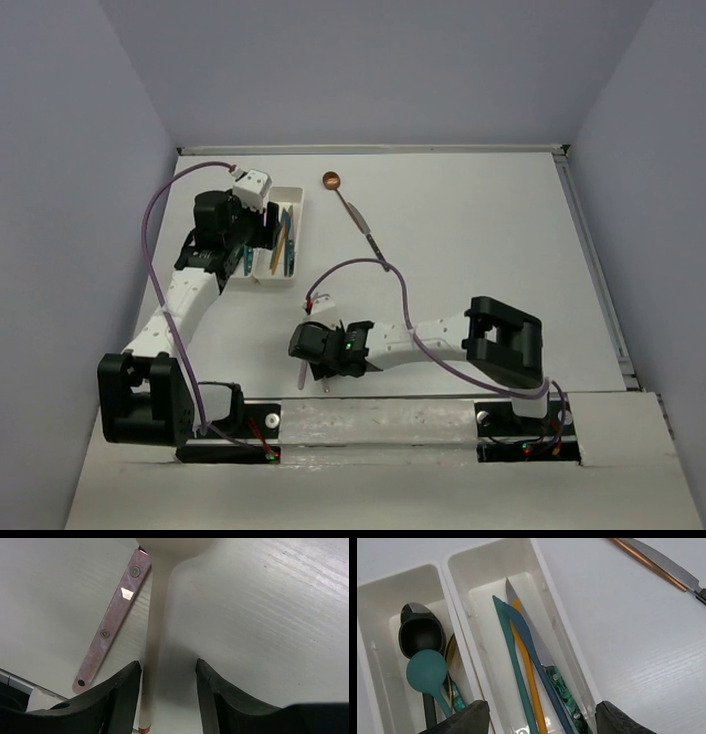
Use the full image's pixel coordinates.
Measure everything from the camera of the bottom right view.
How far is the gold-coloured utensil seen at <451, 649> in front of your fingers, counting only the direction they point? Roughly is fine.
Answer: 5 in
What's the remaining forward stroke to the black-handled knife seen at <702, 592>? Roughly is fine.
Answer: 8 in
teleop check: sideways distance from claw to the black spoon seen at <412, 623>? Roughly is fine.
Answer: Left 5 in
Depth reading at the black spoon seen at <412, 623>? Roughly is fine.
Answer: 12 in
